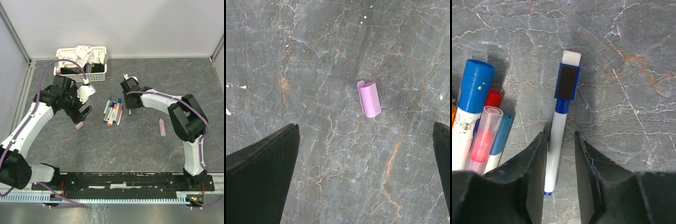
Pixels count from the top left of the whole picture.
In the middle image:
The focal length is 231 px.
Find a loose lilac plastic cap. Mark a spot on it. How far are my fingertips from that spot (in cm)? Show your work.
Where the fingertips would meet: pixel (364, 127), depth ≈ 14.9 cm
Loose lilac plastic cap: pixel (368, 98), depth ≈ 27.0 cm
Forward = object depth - fingertip depth = 27.0 - 14.9 = 12.1 cm
Right of the fingertips ≈ 0.3 cm
Down from the fingertips ≈ -1.8 cm
Straight-line distance = sqrt(forward^2 + right^2 + down^2) = sqrt(12.1^2 + 0.3^2 + (-1.8)^2) = 12.2 cm
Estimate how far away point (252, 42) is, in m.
0.287
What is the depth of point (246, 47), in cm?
28.9
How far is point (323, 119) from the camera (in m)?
0.307
